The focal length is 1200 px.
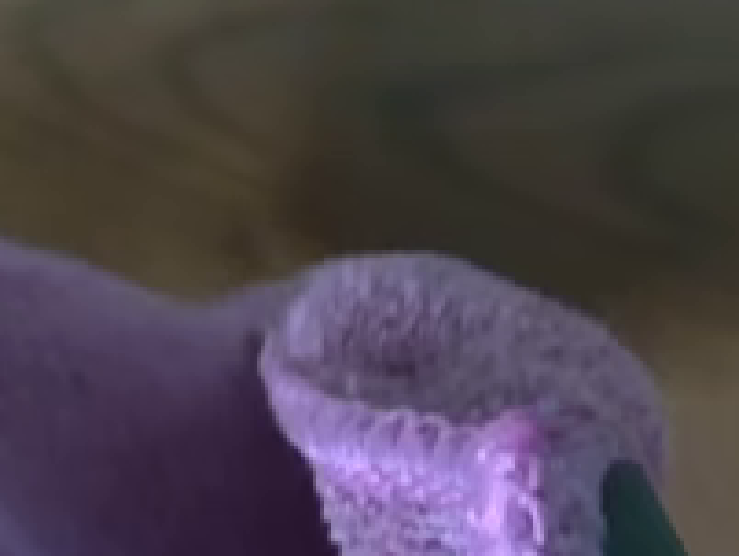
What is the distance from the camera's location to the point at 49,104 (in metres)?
0.530

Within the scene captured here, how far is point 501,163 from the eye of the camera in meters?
0.428

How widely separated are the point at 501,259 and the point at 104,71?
210 millimetres

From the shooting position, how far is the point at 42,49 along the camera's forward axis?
544 millimetres

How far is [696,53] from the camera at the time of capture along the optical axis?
1.353ft

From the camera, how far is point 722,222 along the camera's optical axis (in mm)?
386

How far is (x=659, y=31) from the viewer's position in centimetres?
42.1

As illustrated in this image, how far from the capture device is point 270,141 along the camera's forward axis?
47.4 cm

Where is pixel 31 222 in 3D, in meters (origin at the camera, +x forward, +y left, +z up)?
(0.507, 0.134, 0.024)

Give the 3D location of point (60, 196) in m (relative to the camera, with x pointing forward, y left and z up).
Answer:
(0.506, 0.123, 0.034)

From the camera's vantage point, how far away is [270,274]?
1.478 ft

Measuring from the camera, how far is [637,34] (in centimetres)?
42.5

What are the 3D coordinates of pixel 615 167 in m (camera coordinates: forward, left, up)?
(0.409, -0.086, 0.038)

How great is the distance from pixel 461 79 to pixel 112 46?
167mm

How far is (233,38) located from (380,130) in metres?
0.089
